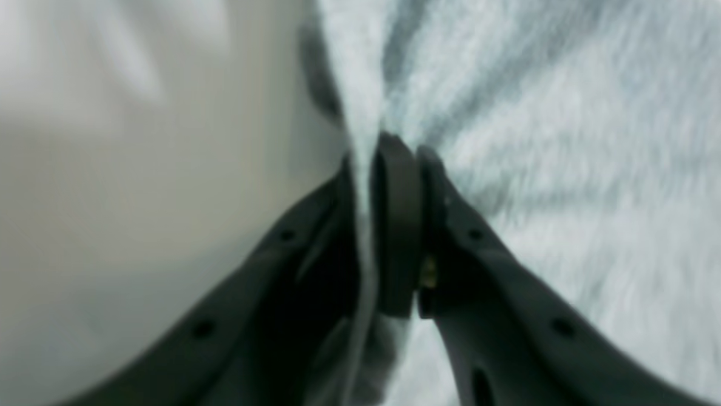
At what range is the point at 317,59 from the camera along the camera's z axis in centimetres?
11.7

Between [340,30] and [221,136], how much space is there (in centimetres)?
4.6

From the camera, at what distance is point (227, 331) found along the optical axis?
63 mm

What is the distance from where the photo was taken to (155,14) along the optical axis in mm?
110

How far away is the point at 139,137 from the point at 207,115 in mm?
18

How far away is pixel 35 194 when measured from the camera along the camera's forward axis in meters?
0.106

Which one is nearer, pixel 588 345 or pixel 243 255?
pixel 588 345

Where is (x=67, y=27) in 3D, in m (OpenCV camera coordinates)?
(-0.075, -0.045, 0.107)

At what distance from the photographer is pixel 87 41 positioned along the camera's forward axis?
108mm

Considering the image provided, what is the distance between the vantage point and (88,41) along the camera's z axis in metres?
0.108

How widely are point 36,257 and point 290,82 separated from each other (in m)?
0.079

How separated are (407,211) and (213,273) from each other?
0.190ft

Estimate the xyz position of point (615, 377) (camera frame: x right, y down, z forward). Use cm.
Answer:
(3.4, 2.3, 5.2)

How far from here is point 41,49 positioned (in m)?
0.106

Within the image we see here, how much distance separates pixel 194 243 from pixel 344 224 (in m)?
0.046

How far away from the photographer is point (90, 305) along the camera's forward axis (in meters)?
0.109

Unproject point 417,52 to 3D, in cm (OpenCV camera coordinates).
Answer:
(1.8, -4.7, 12.4)

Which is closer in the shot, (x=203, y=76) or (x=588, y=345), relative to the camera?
(x=588, y=345)

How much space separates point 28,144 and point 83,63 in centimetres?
2.5

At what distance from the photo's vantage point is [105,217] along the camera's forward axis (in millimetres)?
109
